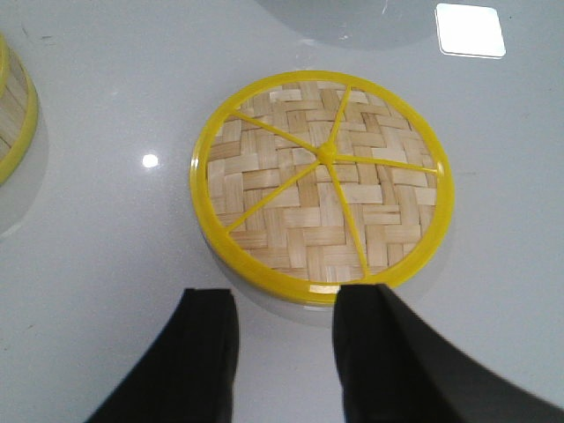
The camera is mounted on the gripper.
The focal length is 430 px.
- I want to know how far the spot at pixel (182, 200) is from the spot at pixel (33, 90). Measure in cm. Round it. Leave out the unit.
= 17
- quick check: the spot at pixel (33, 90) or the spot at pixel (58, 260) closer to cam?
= spot at pixel (58, 260)
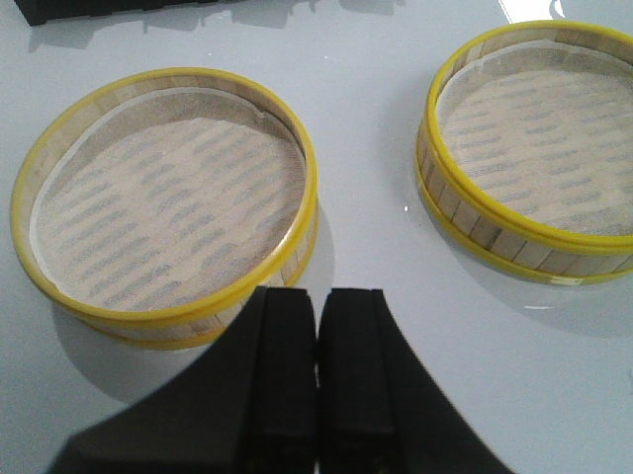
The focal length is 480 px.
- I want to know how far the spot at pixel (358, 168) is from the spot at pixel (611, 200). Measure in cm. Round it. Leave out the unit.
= 20
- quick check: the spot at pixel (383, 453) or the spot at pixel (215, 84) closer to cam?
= spot at pixel (383, 453)
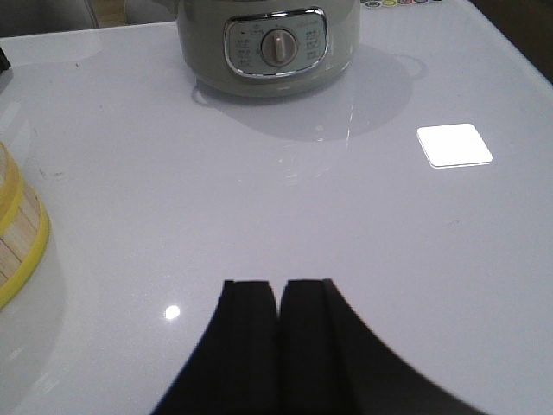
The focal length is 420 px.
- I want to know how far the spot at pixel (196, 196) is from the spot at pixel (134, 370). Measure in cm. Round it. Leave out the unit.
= 18
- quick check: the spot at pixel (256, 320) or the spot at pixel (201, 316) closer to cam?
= spot at pixel (256, 320)
